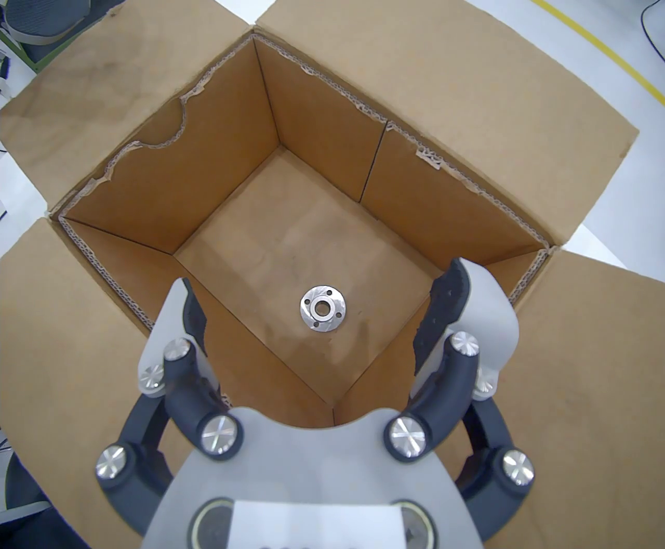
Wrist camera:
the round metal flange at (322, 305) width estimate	0.056 meters
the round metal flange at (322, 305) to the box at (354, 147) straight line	0.185 meters
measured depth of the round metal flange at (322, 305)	0.314 meters
